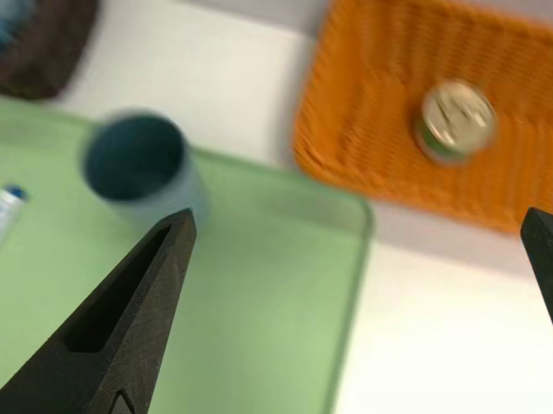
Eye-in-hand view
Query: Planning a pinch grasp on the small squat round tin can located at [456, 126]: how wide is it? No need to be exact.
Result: Something like 7 centimetres.
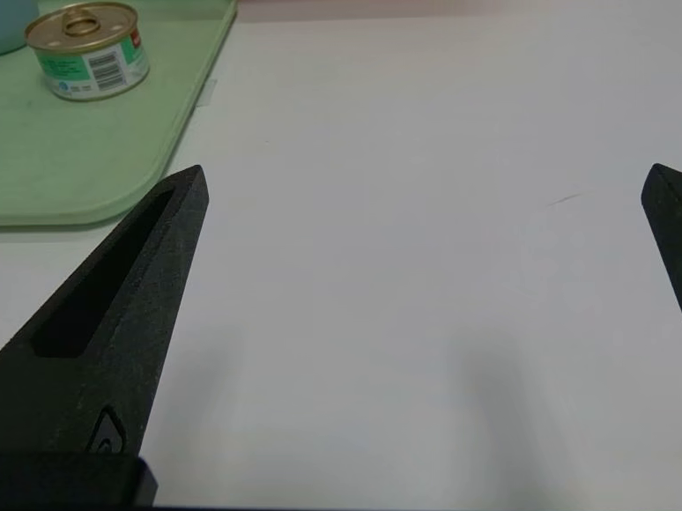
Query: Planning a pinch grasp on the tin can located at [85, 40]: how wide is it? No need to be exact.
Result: Something like 6 centimetres.
